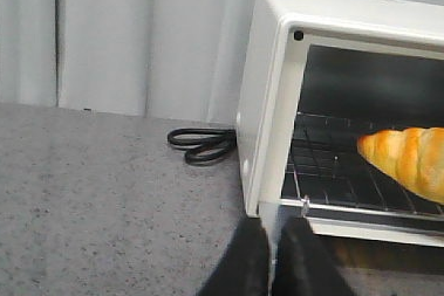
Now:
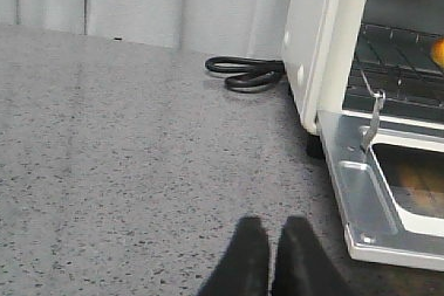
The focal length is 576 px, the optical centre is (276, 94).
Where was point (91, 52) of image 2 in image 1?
[63, 127]
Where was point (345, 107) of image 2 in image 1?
[282, 196]
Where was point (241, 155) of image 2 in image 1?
[195, 240]
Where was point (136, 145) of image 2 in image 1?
[103, 237]
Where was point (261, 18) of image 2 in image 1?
[219, 86]
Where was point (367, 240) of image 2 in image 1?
out of view
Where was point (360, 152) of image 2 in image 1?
hidden
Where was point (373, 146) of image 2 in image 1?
hidden
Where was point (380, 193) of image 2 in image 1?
hidden
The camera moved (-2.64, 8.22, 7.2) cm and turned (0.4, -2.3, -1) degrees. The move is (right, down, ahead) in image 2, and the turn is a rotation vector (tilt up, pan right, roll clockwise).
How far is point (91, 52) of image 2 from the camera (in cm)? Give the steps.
Same point in image 1: (63, 127)
Lens distortion: small
With the camera's turn undone = (63, 127) rotated by (-0.4, 2.3, 1) degrees = (88, 127)
Disparity in y = 127 - 52 = 75 px
Pixels from centre = 127 - 94 = 33 px
Depth = (focal length * move down - pixels from centre * move ahead) / disparity = (576 * 8.22 - 33 * 7.2) / 75 = (4734.72 - 237.6) / 75 = 4497.12 / 75 = 60.0 cm
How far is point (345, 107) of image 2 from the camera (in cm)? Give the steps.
Same point in image 1: (282, 196)
Lens distortion: small
With the camera's turn undone = (282, 196) rotated by (-0.4, 2.3, 1) degrees = (303, 201)
Disparity in y = 201 - 107 = 94 px
Pixels from centre = 201 - 94 = 107 px
Depth = (focal length * move down - pixels from centre * move ahead) / disparity = (576 * 8.22 - 107 * 7.2) / 94 = (4734.72 - 770.4) / 94 = 3964.32 / 94 = 42.2 cm
